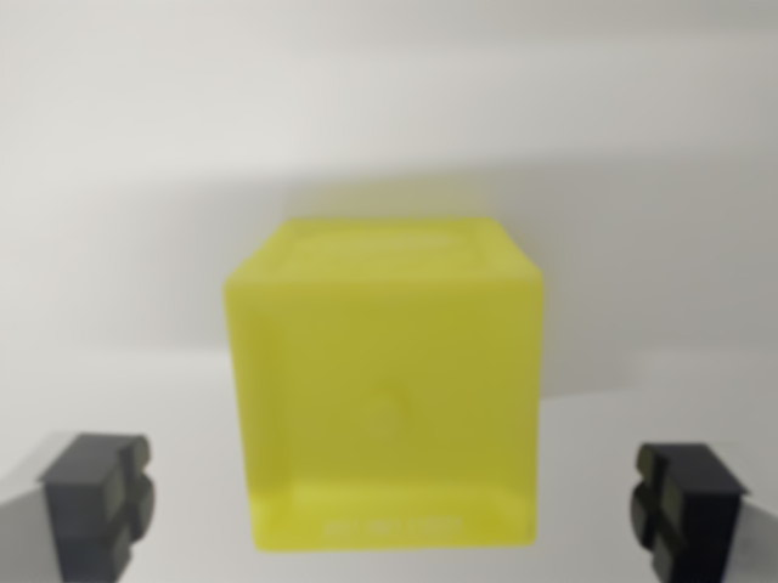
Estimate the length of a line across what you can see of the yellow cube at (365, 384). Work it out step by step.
Physical size ≈ 5.3 cm
Opposite edges: (237, 385), (537, 383)
Size in the image = √((537 − 237)² + (385 − 383)²) = 300 px
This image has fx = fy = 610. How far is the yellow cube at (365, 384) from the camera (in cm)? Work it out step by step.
Distance = focal length × physical size ÷ size in the image = 610 × 5.3 ÷ 300 = 10.8 cm
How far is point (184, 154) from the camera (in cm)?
14.9
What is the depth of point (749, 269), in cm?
15.6
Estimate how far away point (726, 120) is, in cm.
14.6
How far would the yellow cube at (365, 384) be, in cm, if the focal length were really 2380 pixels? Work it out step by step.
Distance = focal length × physical size ÷ size in the image = 2380 × 5.3 ÷ 300 = 42.0 cm
